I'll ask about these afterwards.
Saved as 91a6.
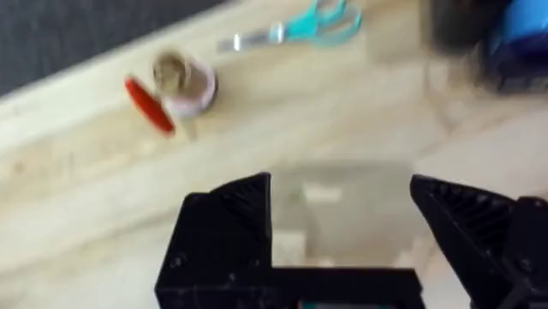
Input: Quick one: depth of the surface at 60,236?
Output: I'd say 45.3 cm.
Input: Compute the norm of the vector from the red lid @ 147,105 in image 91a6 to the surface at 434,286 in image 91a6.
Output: I'd say 38.5 cm.
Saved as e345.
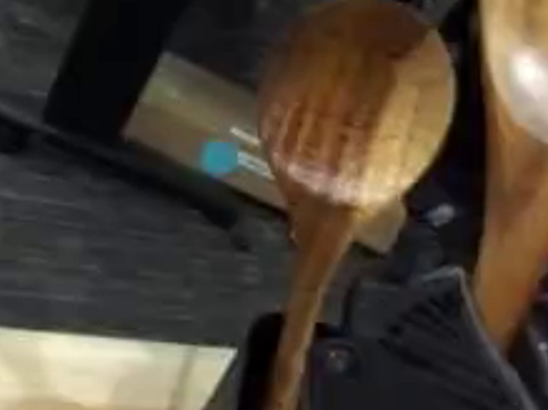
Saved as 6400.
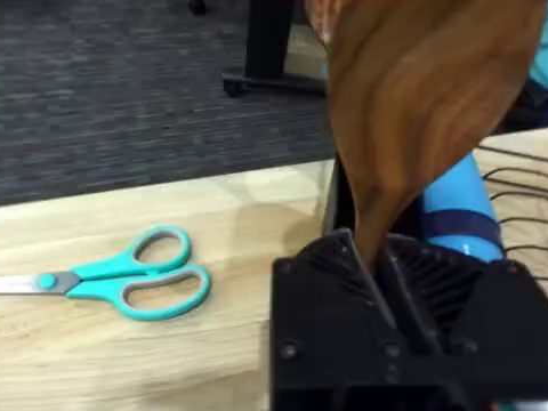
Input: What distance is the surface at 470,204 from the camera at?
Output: Roughly 30.3 cm.
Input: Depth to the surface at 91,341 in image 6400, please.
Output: Somewhere near 30.7 cm.
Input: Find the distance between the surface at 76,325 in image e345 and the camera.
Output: It's roughly 159.4 cm from the lens.
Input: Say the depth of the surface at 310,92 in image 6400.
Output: It's roughly 174.1 cm from the lens.
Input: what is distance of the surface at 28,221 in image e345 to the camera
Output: I'd say 169.1 cm.
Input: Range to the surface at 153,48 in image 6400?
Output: I'd estimate 179.9 cm.
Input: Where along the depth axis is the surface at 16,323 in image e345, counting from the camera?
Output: It's roughly 153.7 cm from the lens.
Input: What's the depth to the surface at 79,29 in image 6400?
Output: 180.8 cm from the camera.
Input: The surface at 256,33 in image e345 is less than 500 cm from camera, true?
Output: yes
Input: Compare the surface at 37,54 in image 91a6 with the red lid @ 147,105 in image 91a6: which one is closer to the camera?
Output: Pretty sure it's the red lid @ 147,105 in image 91a6.
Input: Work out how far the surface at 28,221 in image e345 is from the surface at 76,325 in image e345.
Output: About 23.2 cm, straight-line.
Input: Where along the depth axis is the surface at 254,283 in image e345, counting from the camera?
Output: Depth: 186.0 cm.
